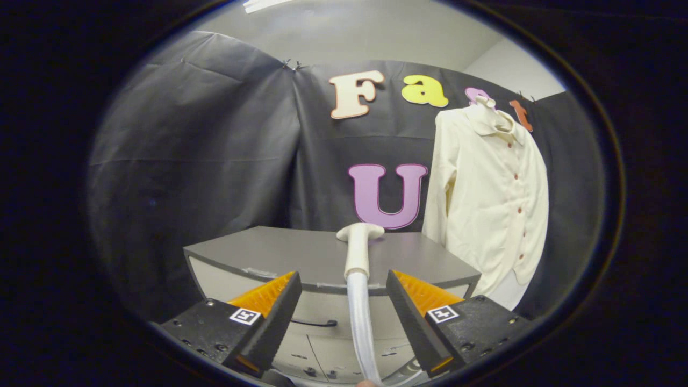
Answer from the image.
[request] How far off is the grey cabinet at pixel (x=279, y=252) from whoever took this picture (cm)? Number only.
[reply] 31.1
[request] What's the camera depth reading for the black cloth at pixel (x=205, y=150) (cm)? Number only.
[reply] 37.3
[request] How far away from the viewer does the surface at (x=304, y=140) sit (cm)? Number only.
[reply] 69.1
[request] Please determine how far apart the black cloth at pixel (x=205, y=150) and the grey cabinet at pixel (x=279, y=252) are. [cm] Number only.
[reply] 41.3
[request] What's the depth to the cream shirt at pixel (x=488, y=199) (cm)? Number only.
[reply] 31.1
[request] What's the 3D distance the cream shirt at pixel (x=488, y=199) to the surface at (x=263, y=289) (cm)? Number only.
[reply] 44.7
